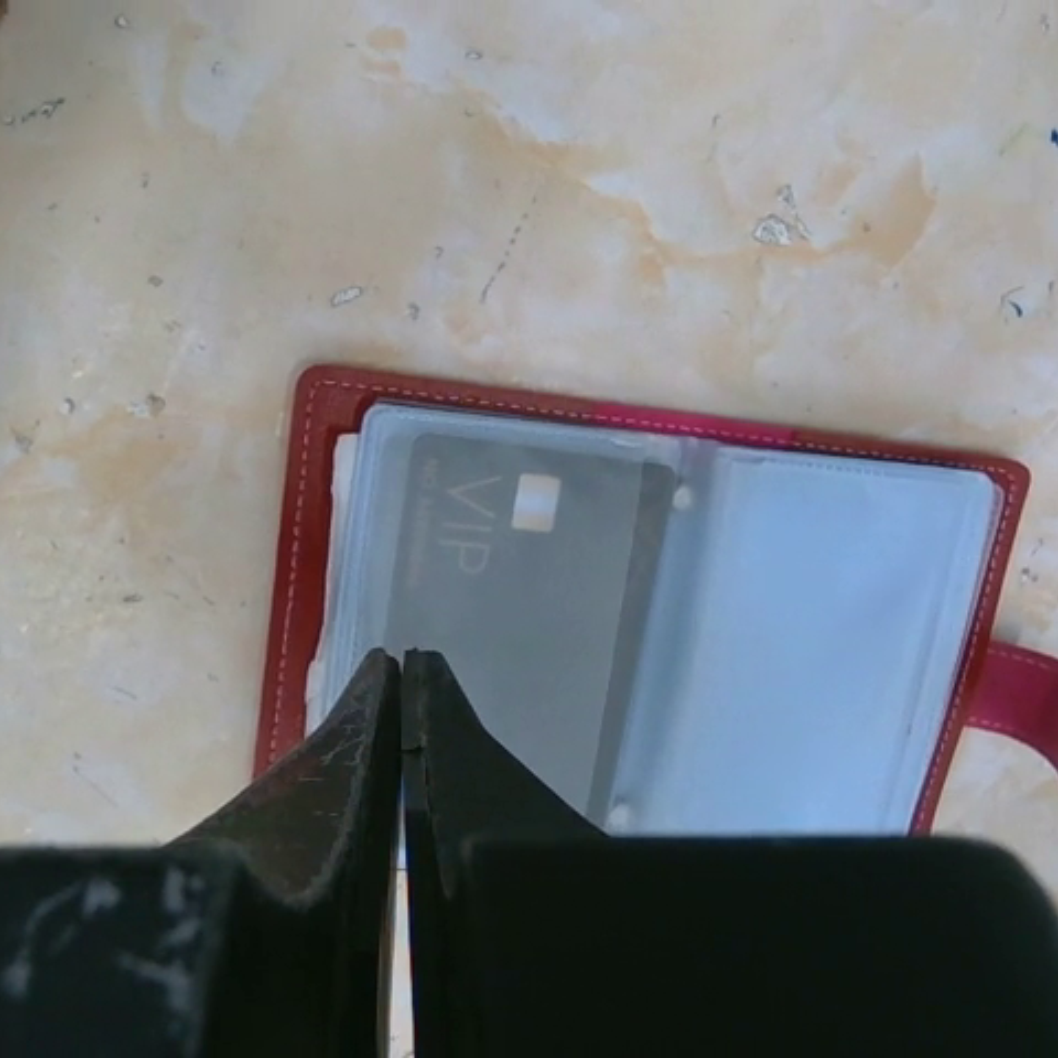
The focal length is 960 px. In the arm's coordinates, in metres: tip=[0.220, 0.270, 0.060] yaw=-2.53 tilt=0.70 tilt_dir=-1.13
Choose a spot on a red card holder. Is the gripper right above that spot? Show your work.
Red card holder: pixel (1026, 695)
Where the gripper would land: (381, 600)
Error right in the image ≈ 0.146 m
Error up in the image ≈ -0.027 m
Image right, in the arm's axes = (cos(yaw), sin(yaw)) = (cos(-2.53), sin(-2.53)) = (-0.819, -0.574)
Image up, in the arm's axes = (-sin(yaw), cos(yaw)) = (0.574, -0.819)
Move = error right · image right + error up · image up = 0.146 · (-0.819, -0.574) + (-0.027) · (0.574, -0.819) = (-0.135, -0.062) m
Target = tip + move = (0.220, 0.270) + (-0.135, -0.062) = (0.085, 0.208) m
Length of the move = √((-0.135)² + (-0.062)²) = 0.149 m
Lined up (within 0.02 m)? 0.149 ≥ 0.02, so no
